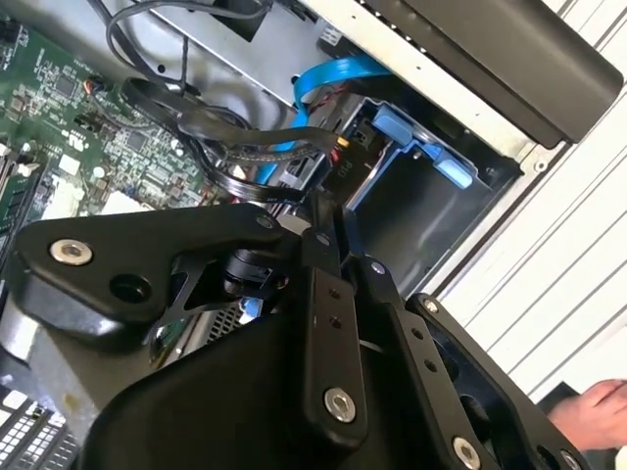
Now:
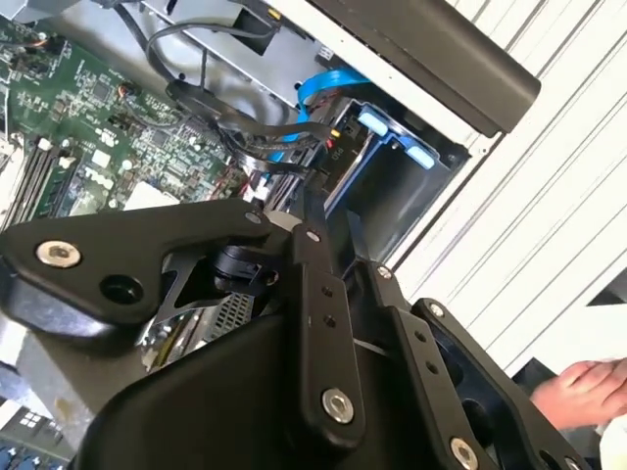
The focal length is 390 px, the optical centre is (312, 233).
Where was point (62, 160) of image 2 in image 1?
[21, 167]
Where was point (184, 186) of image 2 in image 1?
[166, 196]
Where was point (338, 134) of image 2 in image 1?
[346, 143]
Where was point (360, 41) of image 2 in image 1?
[381, 20]
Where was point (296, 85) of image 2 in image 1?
[293, 79]
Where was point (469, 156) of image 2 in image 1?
[521, 172]
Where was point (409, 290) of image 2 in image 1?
hidden
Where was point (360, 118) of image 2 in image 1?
[375, 123]
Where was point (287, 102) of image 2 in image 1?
[282, 100]
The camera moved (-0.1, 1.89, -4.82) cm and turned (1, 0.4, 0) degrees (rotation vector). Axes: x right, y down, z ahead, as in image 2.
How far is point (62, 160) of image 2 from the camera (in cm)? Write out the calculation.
Same point in image 1: (21, 167)
Lens distortion: small
With the camera's turn undone = (21, 167) rotated by (-1, -0.4, 0) degrees = (18, 174)
Disparity in x = 18 - 62 = -44 px
Pixels from centre = 18 - 312 = -294 px
Depth = (focal length * move right - pixels from centre * move ahead) / disparity = (390 * (-0.1) - (-294) * (-4.82)) / (-44) = (-39 - 1417.08) / (-44) = -1456.08 / (-44) = 33.1 cm
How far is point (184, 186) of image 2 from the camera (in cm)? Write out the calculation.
Same point in image 1: (166, 196)
Lens distortion: small
With the camera's turn undone = (166, 196) rotated by (-1, -0.4, 0) degrees = (163, 203)
Disparity in x = 163 - 184 = -21 px
Pixels from centre = 163 - 312 = -149 px
Depth = (focal length * move right - pixels from centre * move ahead) / disparity = (390 * (-0.1) - (-149) * (-4.82)) / (-21) = (-39 - 718.18) / (-21) = -757.18 / (-21) = 36.1 cm
